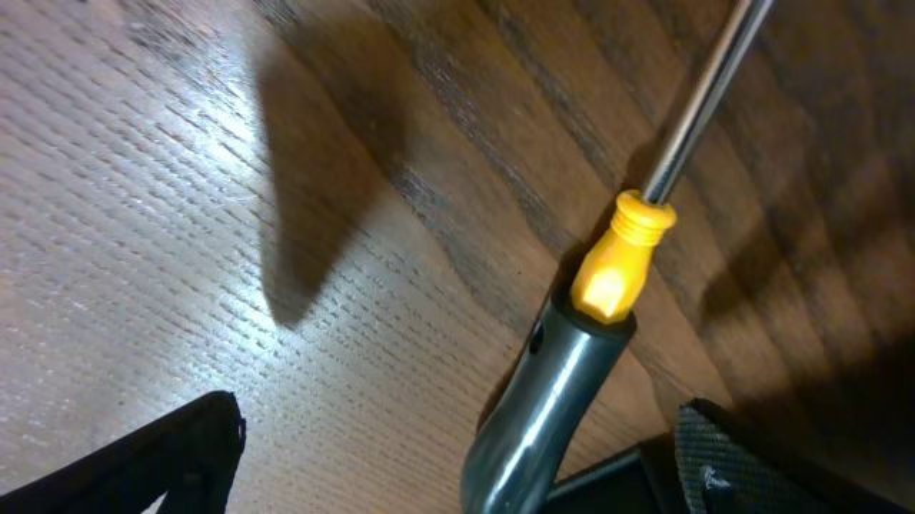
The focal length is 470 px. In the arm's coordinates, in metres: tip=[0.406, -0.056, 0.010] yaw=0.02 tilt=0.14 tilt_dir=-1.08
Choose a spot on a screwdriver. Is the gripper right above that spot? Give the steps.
Screwdriver: at (582, 333)
Spot straight below the gripper: (452, 353)
Error right in the image ~ 0.024 m
Error up in the image ~ 0.020 m
Image right, in the arm's axes = (cos(yaw), sin(yaw)) = (cos(0.02), sin(0.02)) = (1.000, 0.020)
Image up, in the arm's axes = (-sin(yaw), cos(yaw)) = (-0.020, 1.000)
Move = error right * image right + error up * image up = 0.024 * (1.000, 0.020) + 0.020 * (-0.020, 1.000) = (0.024, 0.020) m
Target = tip + move = (0.406, -0.056) + (0.024, 0.020) = (0.430, -0.036) m
Length of the move = sqrt(0.024**2 + 0.020**2) = 0.031 m
Lined up (within 0.02 m)? 0.031 >= 0.02, so no
